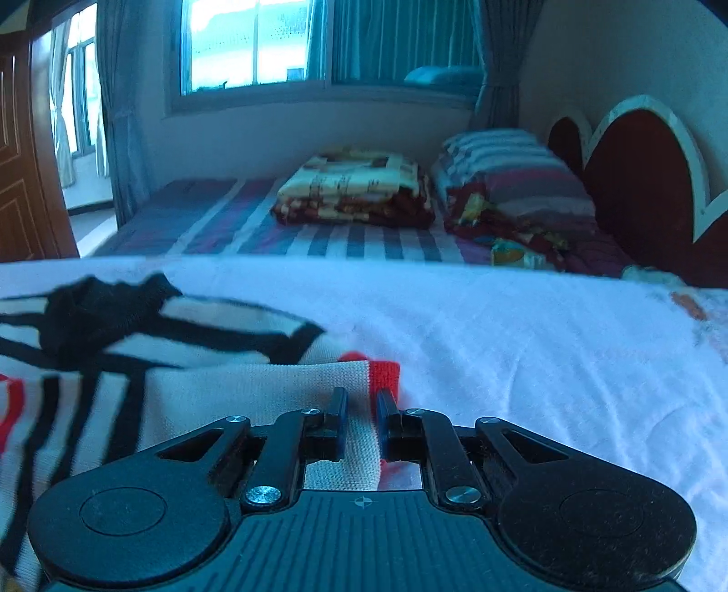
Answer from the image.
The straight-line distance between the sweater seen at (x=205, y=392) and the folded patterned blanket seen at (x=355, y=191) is thirty-six inches.
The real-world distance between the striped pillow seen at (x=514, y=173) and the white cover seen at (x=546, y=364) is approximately thirty-eight inches.
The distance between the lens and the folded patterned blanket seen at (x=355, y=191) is thirty-eight inches.
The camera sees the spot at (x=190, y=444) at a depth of three inches.
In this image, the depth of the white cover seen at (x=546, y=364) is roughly eight inches.
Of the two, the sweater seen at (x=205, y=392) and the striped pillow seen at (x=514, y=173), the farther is the striped pillow.
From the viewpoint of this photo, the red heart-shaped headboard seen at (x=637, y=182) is thirty-three inches away.
